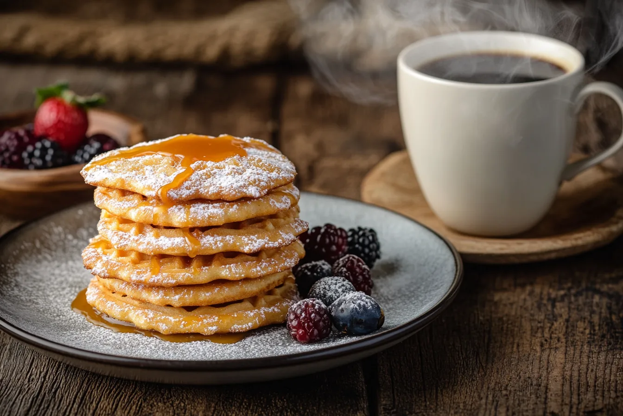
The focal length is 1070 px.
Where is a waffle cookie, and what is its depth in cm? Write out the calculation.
Position in the image: (193, 236)
Edges: (89, 243), (306, 228)
Apparent size = √((306 - 89)² + (243 - 228)²) = 218 px
Real size ≈ 8.2 cm
Distance = focal length × real size / apparent size = 1070 × 8.2 / 218 = 40.2 cm
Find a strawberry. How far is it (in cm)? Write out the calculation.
Position in the image: (63, 114)
Edges: (54, 84), (73, 150)
Apparent size = √((73 - 54)² + (150 - 84)²) = 69 px
Real size ≈ 3.6 cm
Distance = focal length × real size / apparent size = 1070 × 3.6 / 69 = 55.8 cm
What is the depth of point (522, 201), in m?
0.49
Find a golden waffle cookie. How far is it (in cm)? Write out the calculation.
Position in the image: (185, 265)
Edges: (84, 263), (301, 258)
Apparent size = √((301 - 84)² + (263 - 258)²) = 217 px
Real size ≈ 8.1 cm
Distance = focal length × real size / apparent size = 1070 × 8.1 / 217 = 39.9 cm
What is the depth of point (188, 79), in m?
0.77
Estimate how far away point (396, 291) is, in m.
0.44
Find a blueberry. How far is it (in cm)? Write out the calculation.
Position in the image: (356, 314)
Edges: (329, 310), (384, 317)
Apparent size = √((384 - 329)² + (317 - 310)²) = 55 px
Real size ≈ 2.0 cm
Distance = focal length × real size / apparent size = 1070 × 2.0 / 55 = 38.9 cm
